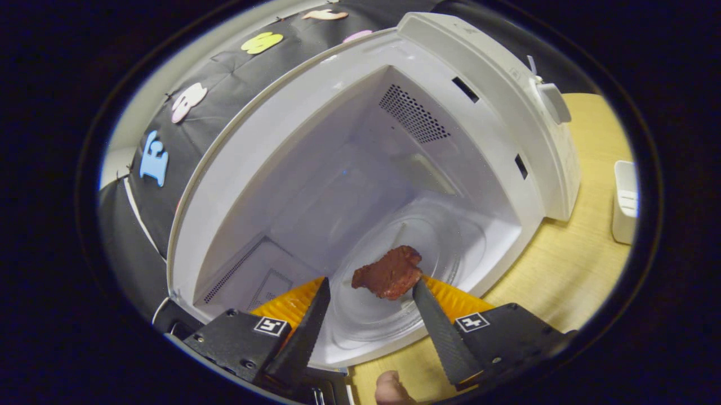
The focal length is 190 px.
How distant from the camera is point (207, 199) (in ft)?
0.239

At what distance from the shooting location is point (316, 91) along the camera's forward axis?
0.232ft

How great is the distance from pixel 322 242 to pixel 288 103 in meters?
0.300

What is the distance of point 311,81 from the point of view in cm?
6.8

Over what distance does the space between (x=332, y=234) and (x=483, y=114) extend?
1.030ft

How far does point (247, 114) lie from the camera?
0.066 meters

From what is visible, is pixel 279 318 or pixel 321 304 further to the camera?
pixel 321 304

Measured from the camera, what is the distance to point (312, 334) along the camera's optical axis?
0.078 meters

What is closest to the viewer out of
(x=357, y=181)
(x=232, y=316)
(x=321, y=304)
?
(x=232, y=316)

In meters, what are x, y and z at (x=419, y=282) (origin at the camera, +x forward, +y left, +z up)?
(0.128, -0.046, -0.070)

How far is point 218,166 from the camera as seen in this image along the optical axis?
0.229 feet

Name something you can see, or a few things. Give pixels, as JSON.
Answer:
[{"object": "meat", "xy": [389, 272]}]

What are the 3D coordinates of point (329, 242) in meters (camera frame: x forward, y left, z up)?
(0.337, 0.062, -0.079)

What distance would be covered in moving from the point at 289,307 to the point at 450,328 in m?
0.094

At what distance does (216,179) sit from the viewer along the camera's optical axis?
72mm

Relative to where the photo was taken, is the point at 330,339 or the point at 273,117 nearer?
the point at 273,117

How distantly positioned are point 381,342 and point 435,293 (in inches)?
3.71

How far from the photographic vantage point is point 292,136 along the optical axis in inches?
3.05
